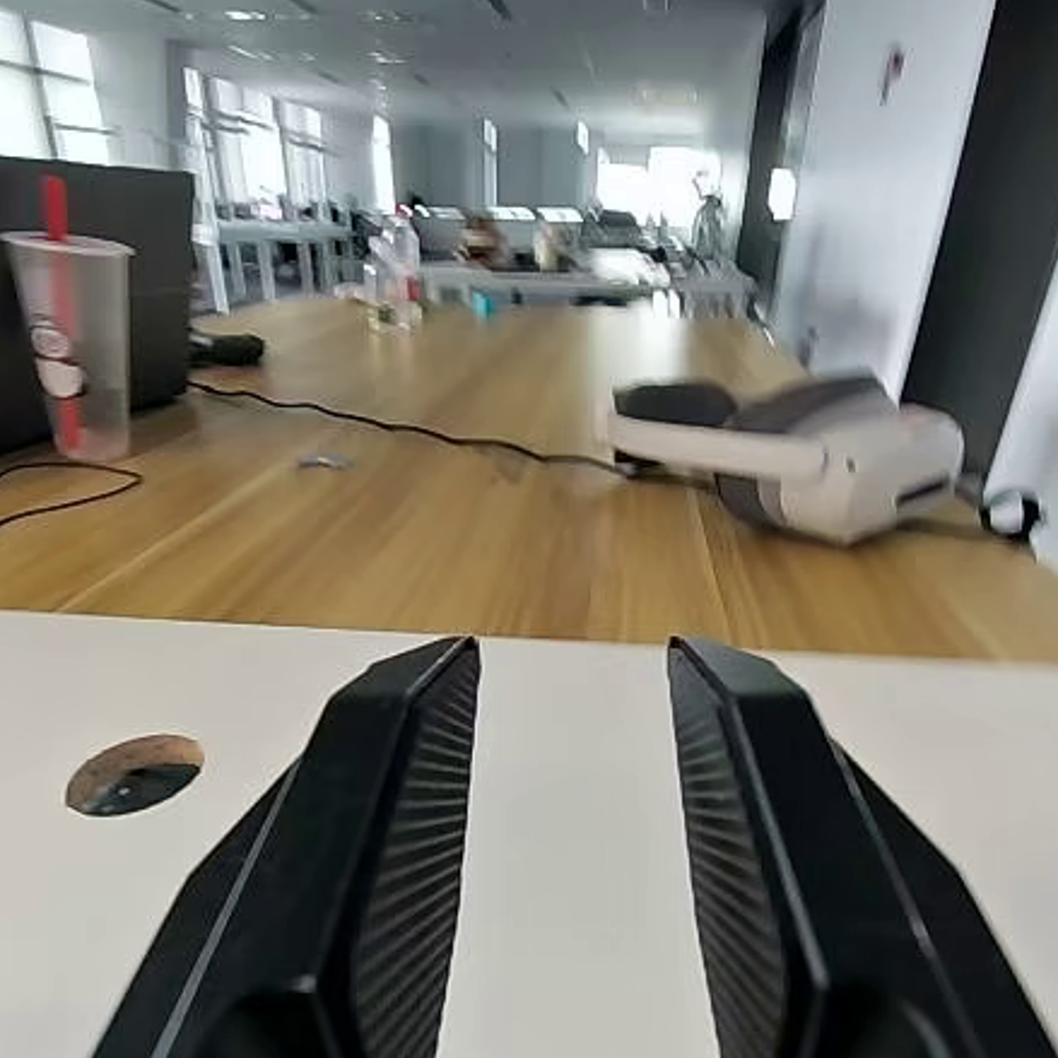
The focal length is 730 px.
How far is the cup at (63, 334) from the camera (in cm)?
58.9
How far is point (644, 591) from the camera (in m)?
0.50
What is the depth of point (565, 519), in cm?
61.1
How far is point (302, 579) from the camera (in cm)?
48.3
